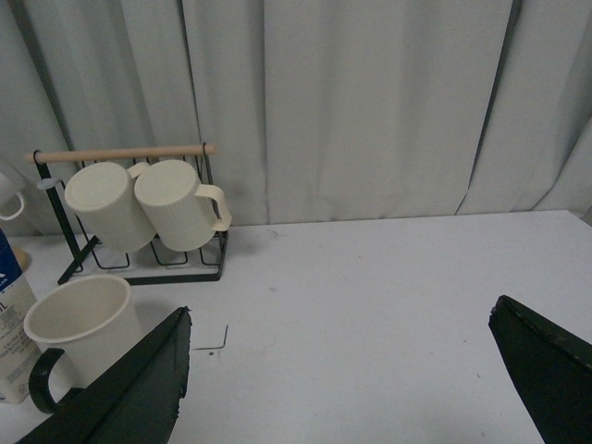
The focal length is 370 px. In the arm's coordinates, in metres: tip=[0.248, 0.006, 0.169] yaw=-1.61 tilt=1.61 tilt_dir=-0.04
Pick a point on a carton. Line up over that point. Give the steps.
Carton: pixel (15, 325)
Going straight down, the gripper lands: below the image
Error right in the image: about -0.277 m
Error up in the image: about 0.182 m
Image right, in the arm's axes = (cos(yaw), sin(yaw)) = (cos(-1.61), sin(-1.61)) = (-0.039, -0.999)
Image up, in the arm's axes = (-sin(yaw), cos(yaw)) = (0.999, -0.039)
Move = error right * image right + error up * image up = -0.277 * (-0.039, -0.999) + 0.182 * (0.999, -0.039) = (0.193, 0.270) m
Target = tip + move = (0.248, 0.006) + (0.193, 0.270) = (0.441, 0.276) m
Distance to move = sqrt(0.193^2 + 0.270^2) = 0.332 m
Lined up already (within 0.02 m)? 0.332 >= 0.02, so no
